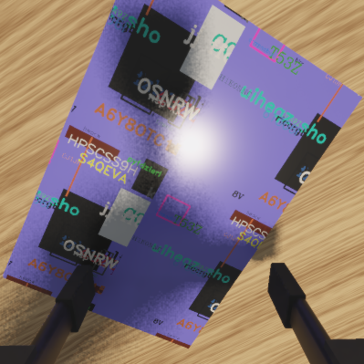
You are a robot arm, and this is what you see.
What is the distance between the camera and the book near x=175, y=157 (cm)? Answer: I'd say 13.0cm.
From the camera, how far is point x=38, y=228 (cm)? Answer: That's 14.0cm.
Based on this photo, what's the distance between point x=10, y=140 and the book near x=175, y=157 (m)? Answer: That's roughly 0.106m.
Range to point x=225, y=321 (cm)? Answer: Looks like 19.4cm.
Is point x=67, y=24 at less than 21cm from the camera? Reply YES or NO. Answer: YES
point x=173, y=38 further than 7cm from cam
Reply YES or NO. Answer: YES
